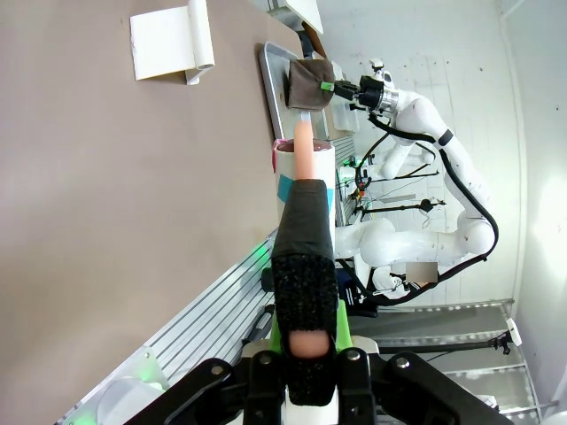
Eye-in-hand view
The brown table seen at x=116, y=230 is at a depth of 34.8 centimeters.
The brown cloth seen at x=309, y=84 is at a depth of 85.5 centimeters.
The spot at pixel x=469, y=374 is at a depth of 266.5 centimeters.
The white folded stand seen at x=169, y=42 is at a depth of 36.9 centimeters.
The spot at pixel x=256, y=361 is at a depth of 10.0 centimeters.
